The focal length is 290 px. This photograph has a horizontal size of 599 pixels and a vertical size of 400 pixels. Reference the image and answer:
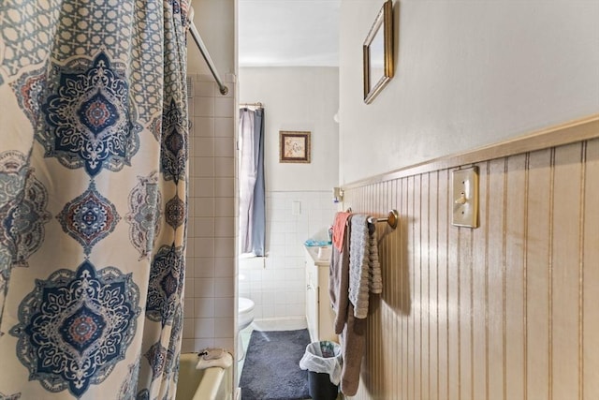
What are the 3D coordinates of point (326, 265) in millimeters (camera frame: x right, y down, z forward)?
(197, 484, 2117)

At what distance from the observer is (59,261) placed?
1.65 ft

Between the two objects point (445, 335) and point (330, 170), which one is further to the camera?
point (330, 170)

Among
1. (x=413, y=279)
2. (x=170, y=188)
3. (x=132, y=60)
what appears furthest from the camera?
(x=413, y=279)

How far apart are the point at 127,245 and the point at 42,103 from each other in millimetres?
284

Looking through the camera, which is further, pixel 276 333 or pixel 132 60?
pixel 276 333

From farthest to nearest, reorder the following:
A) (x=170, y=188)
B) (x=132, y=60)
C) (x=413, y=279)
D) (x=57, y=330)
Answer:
1. (x=413, y=279)
2. (x=170, y=188)
3. (x=132, y=60)
4. (x=57, y=330)

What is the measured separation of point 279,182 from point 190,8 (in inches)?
84.7

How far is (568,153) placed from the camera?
0.40 meters

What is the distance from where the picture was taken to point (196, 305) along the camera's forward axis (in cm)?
139

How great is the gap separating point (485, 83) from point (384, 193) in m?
0.61

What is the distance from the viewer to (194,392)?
4.09ft

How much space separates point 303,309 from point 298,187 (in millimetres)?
1280

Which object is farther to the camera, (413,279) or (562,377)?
(413,279)

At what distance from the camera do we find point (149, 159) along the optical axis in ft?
2.00

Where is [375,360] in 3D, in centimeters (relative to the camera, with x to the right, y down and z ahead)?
(33, 70, 125)

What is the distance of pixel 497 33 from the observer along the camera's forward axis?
1.81 feet

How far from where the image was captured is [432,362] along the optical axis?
2.56 ft

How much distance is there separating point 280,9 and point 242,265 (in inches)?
90.3

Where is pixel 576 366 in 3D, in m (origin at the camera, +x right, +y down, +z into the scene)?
(0.38, 0.23, 0.40)

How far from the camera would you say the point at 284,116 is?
3037 mm

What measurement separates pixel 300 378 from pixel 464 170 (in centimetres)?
193

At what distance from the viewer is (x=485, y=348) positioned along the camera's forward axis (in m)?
0.58
